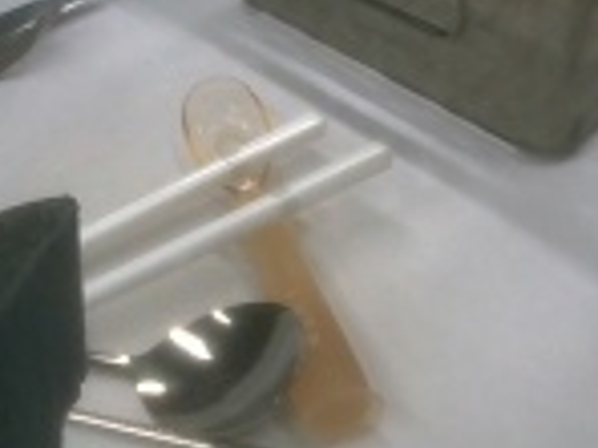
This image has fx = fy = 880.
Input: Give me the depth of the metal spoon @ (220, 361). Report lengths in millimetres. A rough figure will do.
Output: 203 millimetres.
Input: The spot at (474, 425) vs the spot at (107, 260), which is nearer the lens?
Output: The spot at (474, 425).
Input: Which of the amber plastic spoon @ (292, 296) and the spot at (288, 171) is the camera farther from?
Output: The spot at (288, 171).
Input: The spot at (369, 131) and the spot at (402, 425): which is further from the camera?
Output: The spot at (369, 131).
